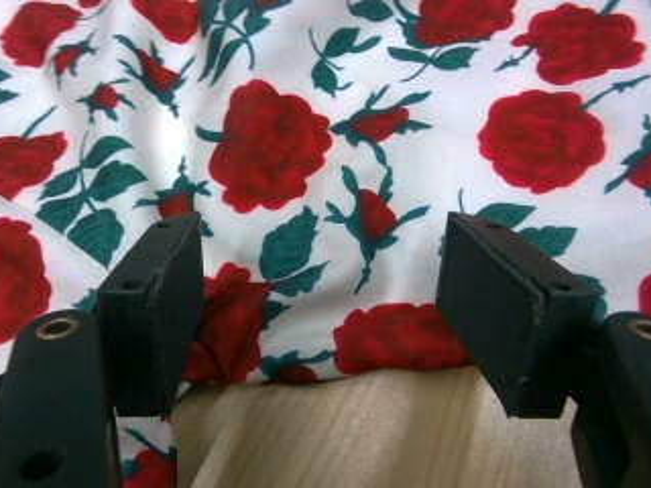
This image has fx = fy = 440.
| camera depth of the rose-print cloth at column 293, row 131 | 12.6cm. |
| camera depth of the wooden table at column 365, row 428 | 9.7cm. |
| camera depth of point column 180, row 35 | 14.8cm. |
